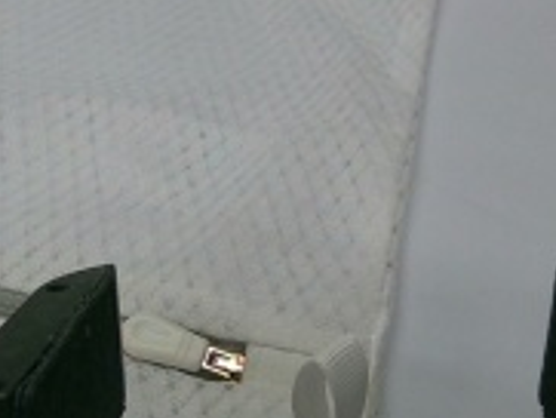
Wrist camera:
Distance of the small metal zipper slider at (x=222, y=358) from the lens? Approximately 15.1 cm.
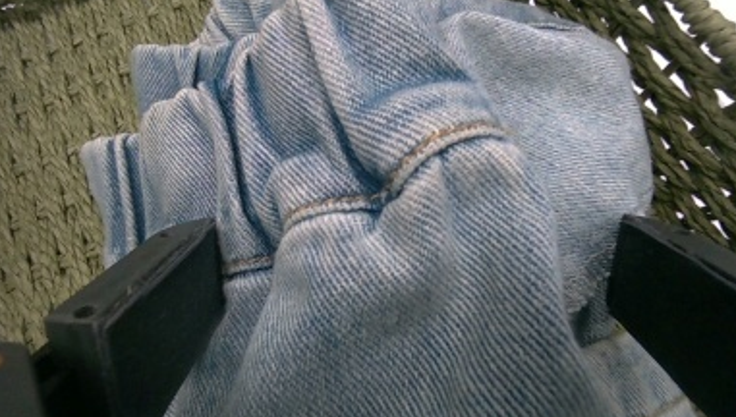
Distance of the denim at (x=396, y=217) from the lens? Approximately 6.6 cm.
